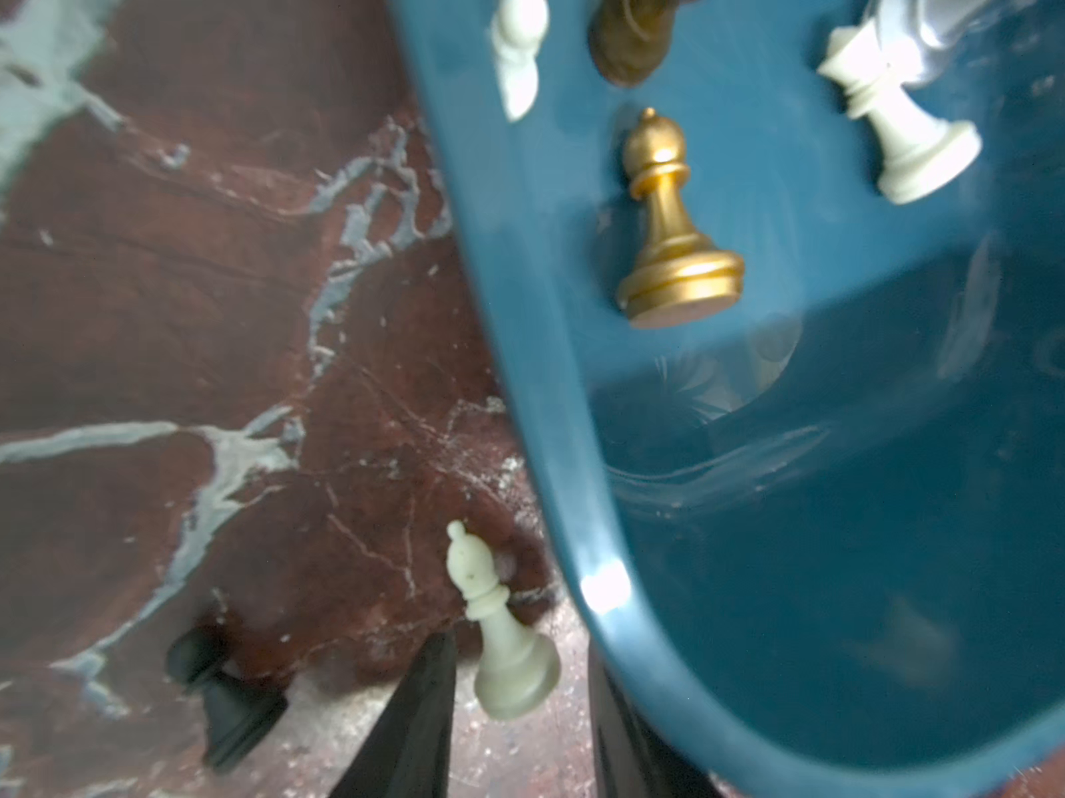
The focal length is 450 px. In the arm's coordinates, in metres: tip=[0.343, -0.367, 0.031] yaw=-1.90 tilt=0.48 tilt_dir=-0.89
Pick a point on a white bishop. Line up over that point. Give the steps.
White bishop: pixel (504, 623)
Spot straight below the gripper: (521, 648)
Error right in the image ≈ -0.003 m
Error up in the image ≈ 0.004 m
Image right, in the arm's axes = (cos(yaw), sin(yaw)) = (cos(-1.90), sin(-1.90)) = (-0.323, -0.946)
Image up, in the arm's axes = (-sin(yaw), cos(yaw)) = (0.946, -0.323)
Move = error right * image right + error up * image up = -0.003 * (-0.323, -0.946) + 0.004 * (0.946, -0.323) = (0.005, 0.002) m
New position = tip + move = (0.343, -0.367) + (0.005, 0.002) = (0.348, -0.365) m
Length of the move = sqrt(0.005^2 + 0.002^2) = 0.005 m
Lined up to begin with (within 0.02 m)? 0.005 < 0.02, so yes
